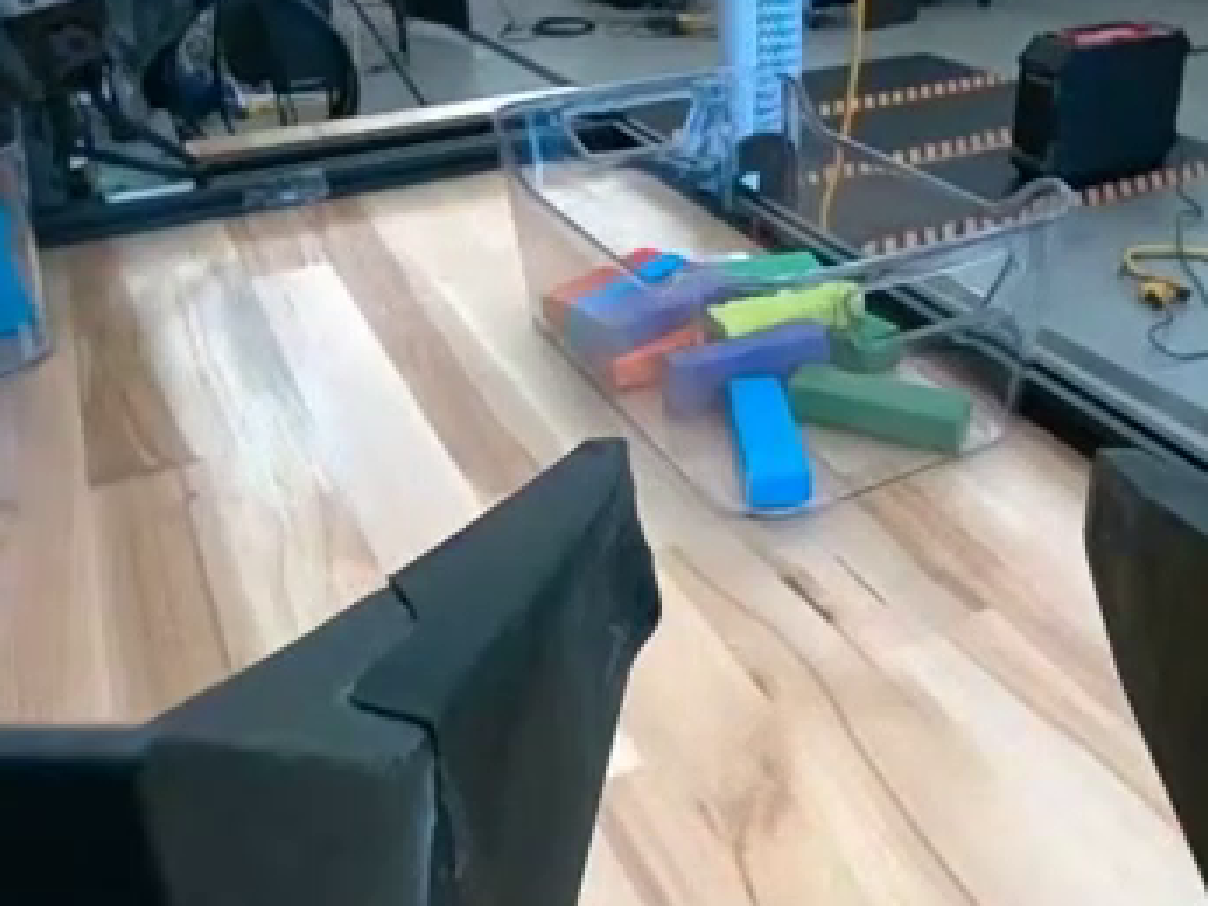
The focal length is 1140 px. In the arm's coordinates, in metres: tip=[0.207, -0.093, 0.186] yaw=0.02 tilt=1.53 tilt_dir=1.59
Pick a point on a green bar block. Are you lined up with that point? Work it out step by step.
Green bar block: pixel (898, 411)
Going straight down, the gripper lands: below the image
Error right in the image ~ 0.045 m
Error up in the image ~ 0.330 m
Image right, in the arm's axes = (cos(yaw), sin(yaw)) = (cos(0.02), sin(0.02)) = (1.000, 0.020)
Image up, in the arm's axes = (-sin(yaw), cos(yaw)) = (-0.020, 1.000)
Move = error right * image right + error up * image up = 0.045 * (1.000, 0.020) + 0.330 * (-0.020, 1.000) = (0.038, 0.331) m
Target = tip + move = (0.207, -0.093) + (0.038, 0.331) = (0.245, 0.238) m
Distance to move = sqrt(0.038**2 + 0.331**2) = 0.333 m
Lined up (within 0.02 m)? 0.333 >= 0.02, so no
